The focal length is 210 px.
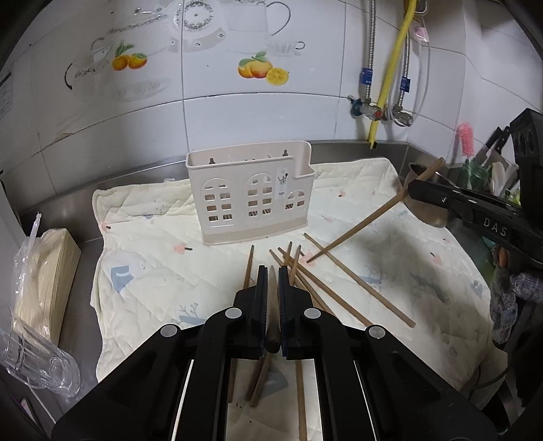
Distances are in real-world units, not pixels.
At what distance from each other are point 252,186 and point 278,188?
0.133 ft

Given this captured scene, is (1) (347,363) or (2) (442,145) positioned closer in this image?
(1) (347,363)

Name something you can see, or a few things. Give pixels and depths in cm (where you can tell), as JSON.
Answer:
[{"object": "cream plastic utensil holder", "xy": [249, 193], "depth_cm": 29.6}, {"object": "brush", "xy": [465, 138]}, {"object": "quilted mat", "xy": [146, 271], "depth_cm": 27.6}]

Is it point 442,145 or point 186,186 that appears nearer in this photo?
point 186,186

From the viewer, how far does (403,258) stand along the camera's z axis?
321 mm

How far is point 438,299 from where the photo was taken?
245 mm

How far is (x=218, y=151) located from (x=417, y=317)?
1.291 feet

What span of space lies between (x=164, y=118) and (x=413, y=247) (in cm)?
52.3

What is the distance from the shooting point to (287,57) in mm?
309

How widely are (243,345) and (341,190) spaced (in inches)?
18.28

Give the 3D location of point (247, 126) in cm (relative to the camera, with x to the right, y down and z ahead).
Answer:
(-5.1, -18.0, 37.3)

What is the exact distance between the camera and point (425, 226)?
39.4 centimetres

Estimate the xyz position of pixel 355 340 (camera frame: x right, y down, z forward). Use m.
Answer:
(0.032, 0.046, 0.066)

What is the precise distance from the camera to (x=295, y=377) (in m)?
0.18

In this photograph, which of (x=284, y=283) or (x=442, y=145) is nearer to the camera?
(x=284, y=283)

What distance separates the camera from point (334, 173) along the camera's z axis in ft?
1.56

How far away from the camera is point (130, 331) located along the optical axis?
19.6 centimetres

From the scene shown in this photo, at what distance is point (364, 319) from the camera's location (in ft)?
0.77
